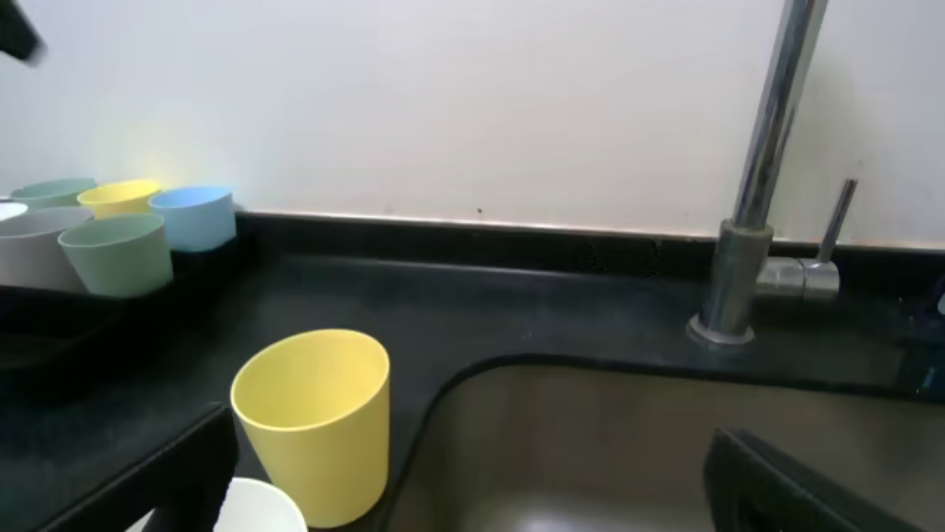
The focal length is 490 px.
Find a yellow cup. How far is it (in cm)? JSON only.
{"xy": [310, 392], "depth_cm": 27.4}
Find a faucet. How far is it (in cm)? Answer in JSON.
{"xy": [743, 265], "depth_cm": 34.9}
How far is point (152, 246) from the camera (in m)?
0.403
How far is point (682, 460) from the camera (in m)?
0.292
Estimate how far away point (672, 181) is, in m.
0.445
